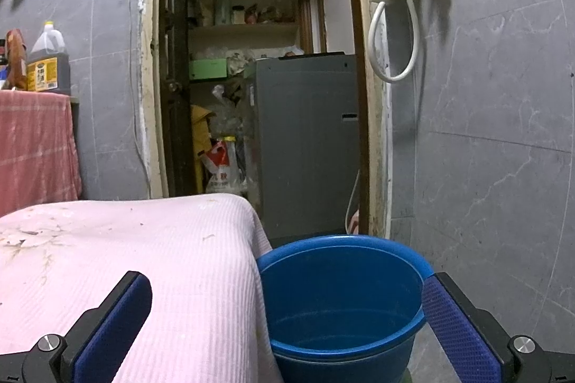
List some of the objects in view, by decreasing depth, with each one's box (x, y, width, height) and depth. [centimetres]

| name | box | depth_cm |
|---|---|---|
| green box | [190, 58, 37, 23] | 192.0 |
| gray refrigerator | [243, 54, 116, 193] | 132.8 |
| clear plastic jug | [27, 21, 44, 74] | 71.6 |

